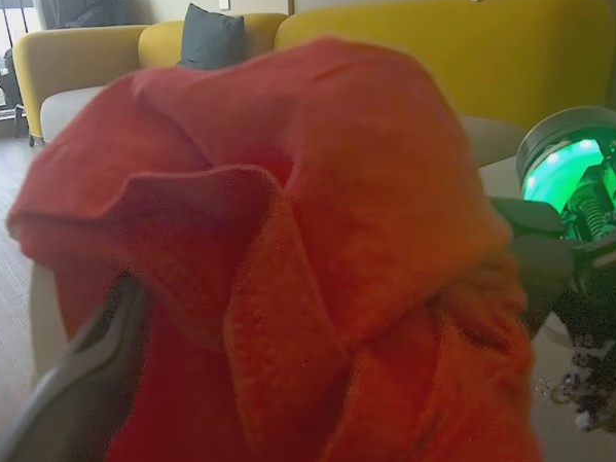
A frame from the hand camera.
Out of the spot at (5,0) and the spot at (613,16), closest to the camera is the spot at (613,16).
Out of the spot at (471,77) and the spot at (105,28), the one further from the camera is the spot at (105,28).
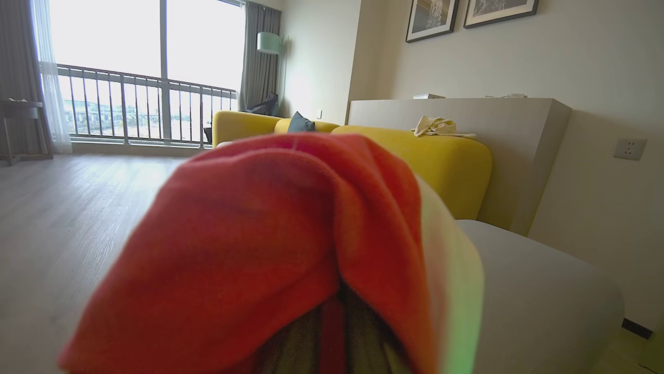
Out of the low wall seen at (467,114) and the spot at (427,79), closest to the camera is the low wall seen at (467,114).
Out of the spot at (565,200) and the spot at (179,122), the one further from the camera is the spot at (179,122).
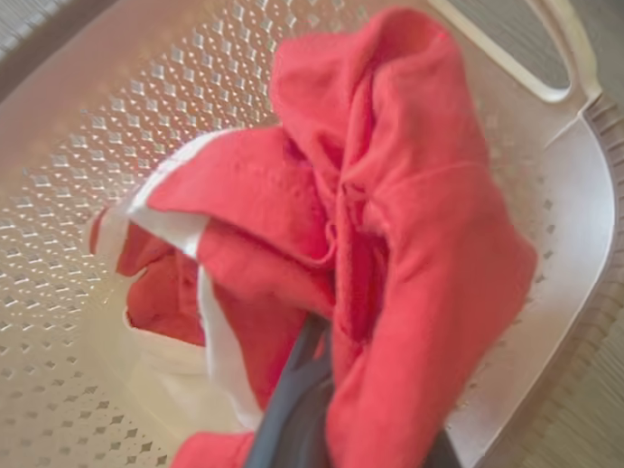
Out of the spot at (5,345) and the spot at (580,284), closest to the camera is the spot at (580,284).
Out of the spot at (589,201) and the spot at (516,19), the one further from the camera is the spot at (516,19).
